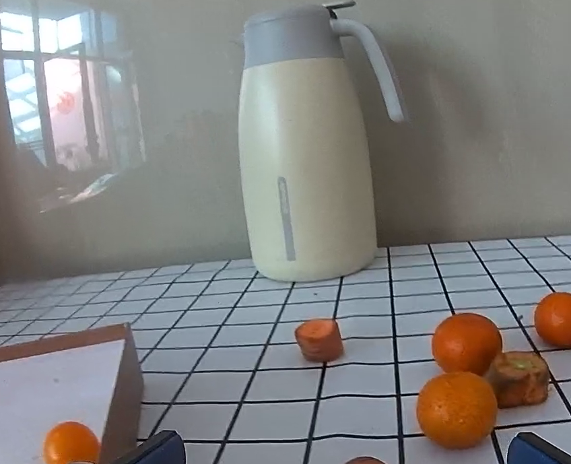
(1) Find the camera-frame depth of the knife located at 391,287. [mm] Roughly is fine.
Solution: not in frame
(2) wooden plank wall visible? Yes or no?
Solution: no
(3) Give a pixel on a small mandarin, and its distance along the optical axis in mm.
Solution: 70,444, 219 mm
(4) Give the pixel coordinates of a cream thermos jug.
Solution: 311,147
